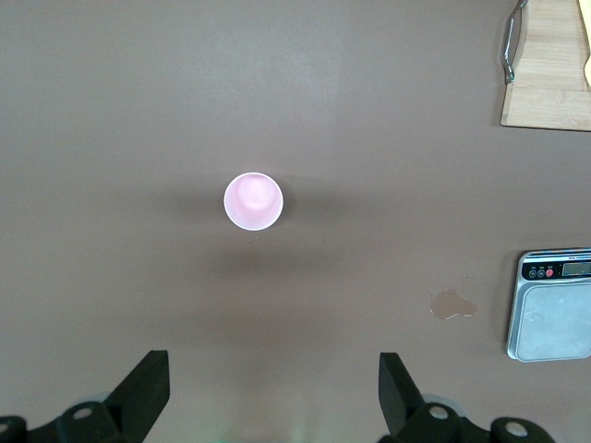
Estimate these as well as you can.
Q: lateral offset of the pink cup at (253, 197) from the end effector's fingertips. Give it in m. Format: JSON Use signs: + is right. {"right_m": -0.058}
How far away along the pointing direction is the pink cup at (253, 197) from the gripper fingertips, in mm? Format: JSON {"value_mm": 383}
